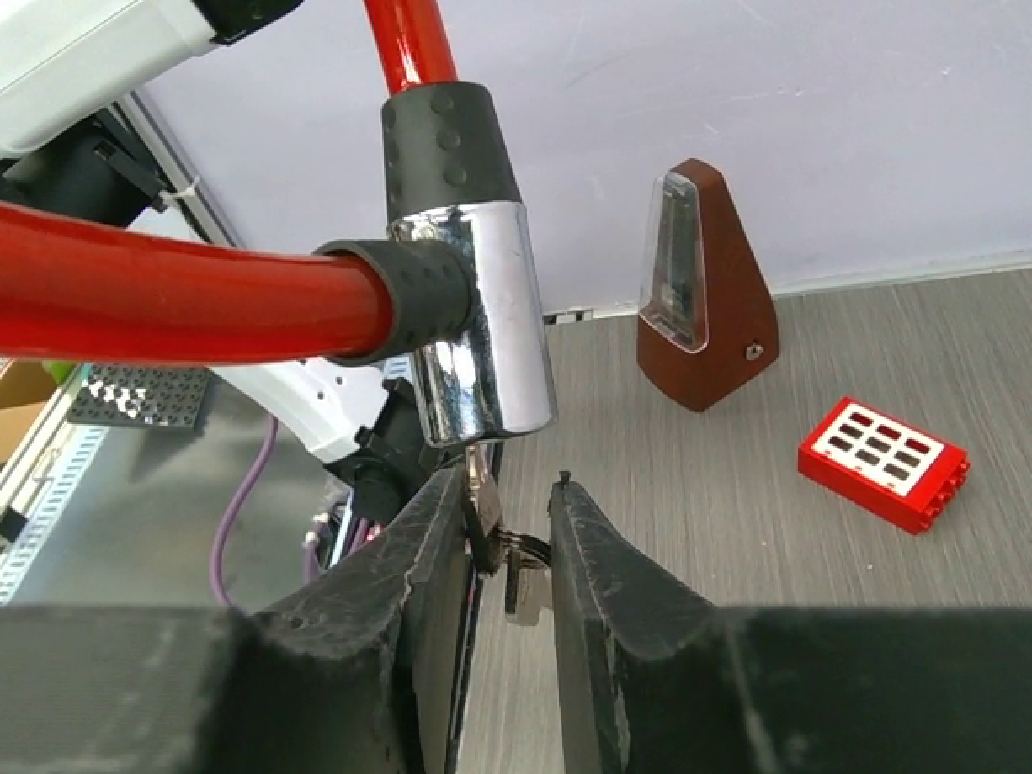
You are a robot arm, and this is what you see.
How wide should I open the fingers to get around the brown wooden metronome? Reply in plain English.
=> Probably around 4.0in.
